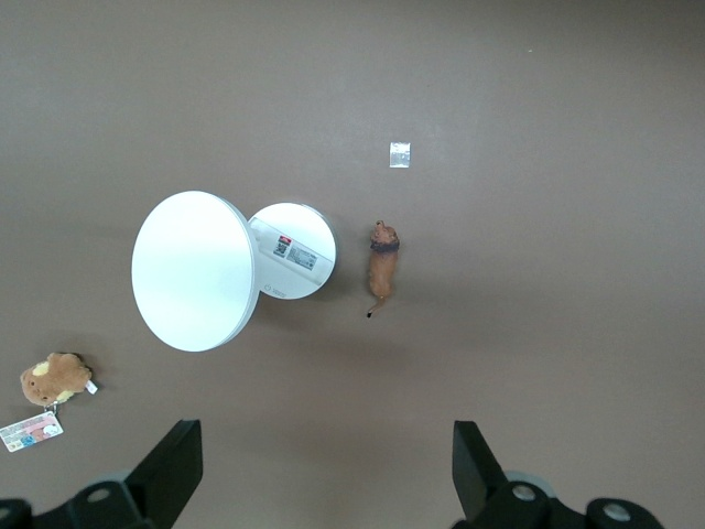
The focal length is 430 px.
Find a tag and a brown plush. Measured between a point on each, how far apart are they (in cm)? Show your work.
Tag: at (28, 432), depth: about 58.9 cm
Brown plush: at (50, 382), depth: about 55.1 cm
Difference across the image: about 9.8 cm
Depth difference = 58.9 - 55.1 = 3.8 cm
Straight-line distance = sqrt(difference across the image^2 + depth difference^2) = sqrt(9.8^2 + 3.8^2) = 10.5 cm
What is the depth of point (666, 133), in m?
0.512
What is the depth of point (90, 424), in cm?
59.7
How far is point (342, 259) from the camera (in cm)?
54.9
